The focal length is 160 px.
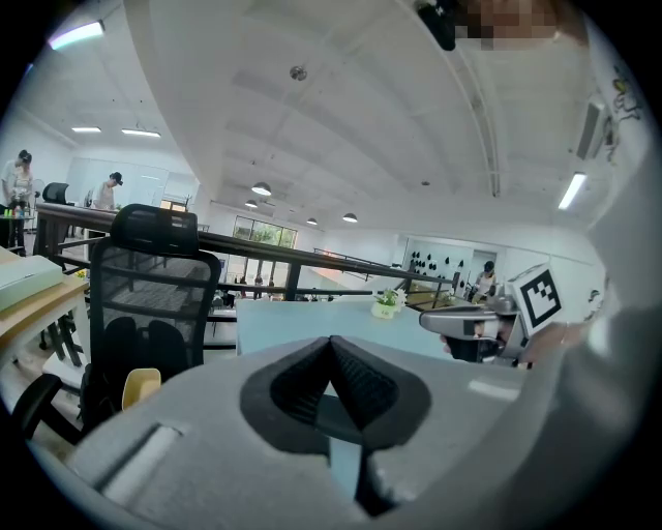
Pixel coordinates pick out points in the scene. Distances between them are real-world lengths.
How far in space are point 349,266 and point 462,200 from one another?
5006 mm

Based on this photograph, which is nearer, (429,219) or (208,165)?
(208,165)

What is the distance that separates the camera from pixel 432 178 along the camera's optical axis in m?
3.59

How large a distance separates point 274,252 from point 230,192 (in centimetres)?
644.4

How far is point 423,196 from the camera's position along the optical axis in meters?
4.45

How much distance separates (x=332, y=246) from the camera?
6.67 meters

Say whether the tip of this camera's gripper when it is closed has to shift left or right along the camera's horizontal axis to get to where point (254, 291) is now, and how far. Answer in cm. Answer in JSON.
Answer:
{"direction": "left", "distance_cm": 41.0}

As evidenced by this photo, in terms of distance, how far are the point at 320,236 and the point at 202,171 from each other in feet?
16.63

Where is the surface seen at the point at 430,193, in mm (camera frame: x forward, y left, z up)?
(4251, -3137, 2159)

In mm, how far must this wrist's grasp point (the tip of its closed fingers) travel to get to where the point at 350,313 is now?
730

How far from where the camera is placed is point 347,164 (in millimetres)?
3962

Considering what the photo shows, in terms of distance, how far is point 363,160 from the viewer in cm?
371.0

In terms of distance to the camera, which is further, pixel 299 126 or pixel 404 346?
pixel 299 126

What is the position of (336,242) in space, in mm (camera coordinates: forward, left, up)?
(6614, -189, 773)

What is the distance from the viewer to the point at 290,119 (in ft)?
8.55

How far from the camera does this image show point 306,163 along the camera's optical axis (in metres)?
4.08

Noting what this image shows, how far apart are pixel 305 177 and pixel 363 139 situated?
2.48m

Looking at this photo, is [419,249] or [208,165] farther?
[419,249]

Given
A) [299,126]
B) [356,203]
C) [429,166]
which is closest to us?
[299,126]

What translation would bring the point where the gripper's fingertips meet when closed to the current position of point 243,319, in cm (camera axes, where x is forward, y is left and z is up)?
(37.9, 32.2, -15.4)

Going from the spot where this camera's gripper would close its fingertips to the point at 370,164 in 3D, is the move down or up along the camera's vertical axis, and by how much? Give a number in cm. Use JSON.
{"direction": "up", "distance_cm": 268.7}

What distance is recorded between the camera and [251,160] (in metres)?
4.04

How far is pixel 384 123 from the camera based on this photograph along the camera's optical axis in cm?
242.7

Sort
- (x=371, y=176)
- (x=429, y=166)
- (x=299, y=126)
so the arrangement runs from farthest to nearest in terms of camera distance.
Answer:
1. (x=371, y=176)
2. (x=429, y=166)
3. (x=299, y=126)

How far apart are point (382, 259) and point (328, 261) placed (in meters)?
5.08

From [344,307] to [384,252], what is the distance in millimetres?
5196

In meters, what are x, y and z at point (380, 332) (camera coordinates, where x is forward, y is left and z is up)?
(0.633, -0.210, -0.318)
